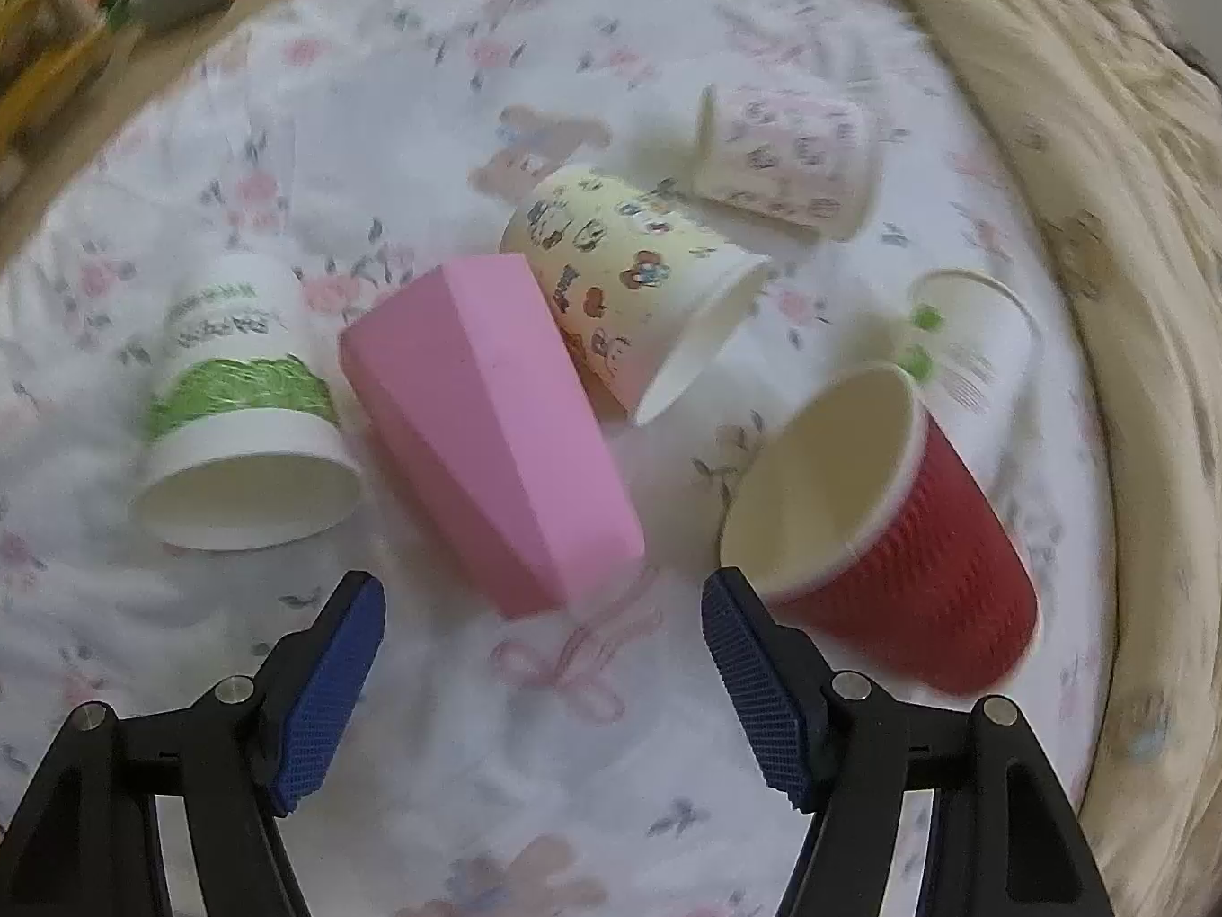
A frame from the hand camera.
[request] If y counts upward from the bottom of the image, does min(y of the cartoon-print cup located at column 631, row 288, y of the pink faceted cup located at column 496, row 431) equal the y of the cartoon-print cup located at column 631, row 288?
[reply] no
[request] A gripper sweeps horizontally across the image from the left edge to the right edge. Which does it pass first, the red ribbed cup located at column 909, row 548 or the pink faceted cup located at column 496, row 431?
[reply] the pink faceted cup
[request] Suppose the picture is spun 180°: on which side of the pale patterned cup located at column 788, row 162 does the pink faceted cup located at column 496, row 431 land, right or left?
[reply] right
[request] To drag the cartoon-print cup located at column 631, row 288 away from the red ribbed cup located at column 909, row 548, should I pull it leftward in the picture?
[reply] yes
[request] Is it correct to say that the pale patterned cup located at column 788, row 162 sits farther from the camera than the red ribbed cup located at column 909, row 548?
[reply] yes
